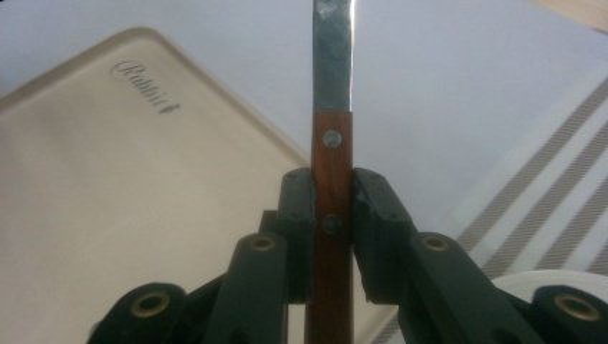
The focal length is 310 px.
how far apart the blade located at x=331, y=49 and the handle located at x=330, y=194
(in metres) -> I get 0.042m.
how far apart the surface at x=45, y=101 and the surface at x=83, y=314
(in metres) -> I get 0.221m.
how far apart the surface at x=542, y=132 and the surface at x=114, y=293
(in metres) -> I get 0.354m.
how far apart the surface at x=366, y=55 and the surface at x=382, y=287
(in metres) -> I get 0.286m.
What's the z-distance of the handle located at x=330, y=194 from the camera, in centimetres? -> The handle located at x=330, y=194 sits about 8.8cm away.
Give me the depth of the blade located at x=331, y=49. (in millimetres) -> The camera is 90mm from the blade located at x=331, y=49.
